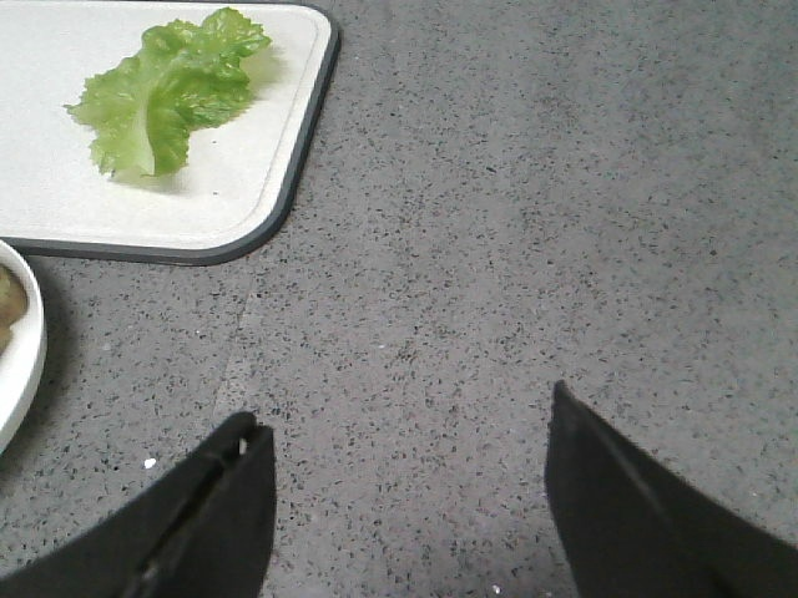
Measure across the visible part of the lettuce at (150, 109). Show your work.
Physical size ≈ 13.9 cm
Opposite edges: (92, 158), (255, 23)
Size in the image = √((255 − 92)² + (158 − 23)²) = 212 px
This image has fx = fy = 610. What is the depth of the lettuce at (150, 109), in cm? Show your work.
Distance = focal length × physical size ÷ size in the image = 610 × 13.9 ÷ 212 = 40.0 cm
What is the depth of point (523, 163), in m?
0.365
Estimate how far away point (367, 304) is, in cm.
31.1
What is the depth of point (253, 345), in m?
0.300
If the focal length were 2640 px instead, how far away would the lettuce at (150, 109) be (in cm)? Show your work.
Distance = focal length × physical size ÷ size in the image = 2640 × 13.9 ÷ 212 = 173.1 cm
